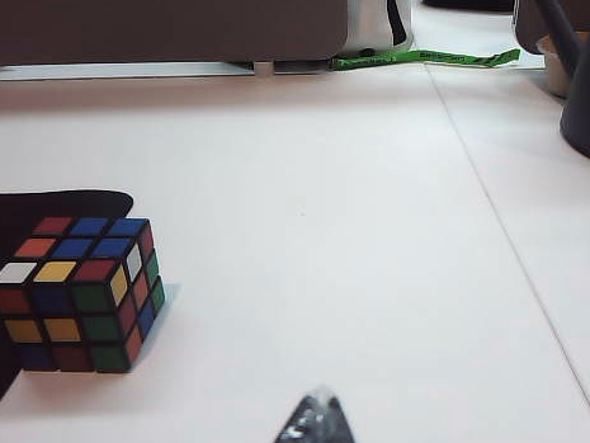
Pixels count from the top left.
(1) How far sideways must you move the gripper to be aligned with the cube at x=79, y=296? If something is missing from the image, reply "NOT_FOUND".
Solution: left: 0.133 m
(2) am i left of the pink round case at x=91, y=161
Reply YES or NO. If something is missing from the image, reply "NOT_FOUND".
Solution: NOT_FOUND
